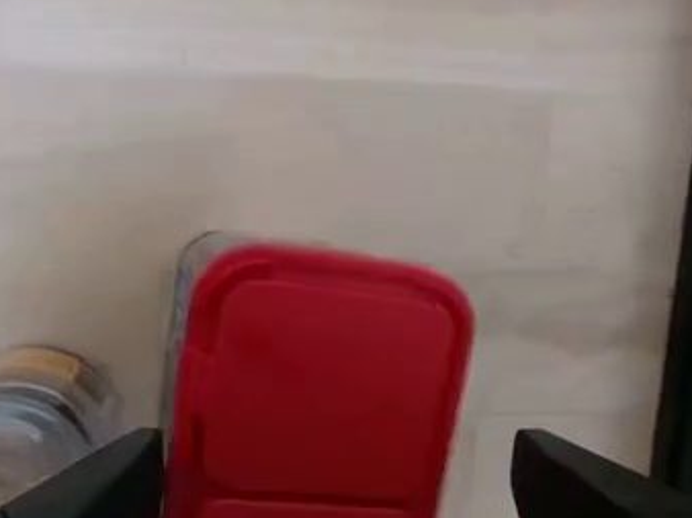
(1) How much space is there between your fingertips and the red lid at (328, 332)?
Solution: Roughly 0.8 in.
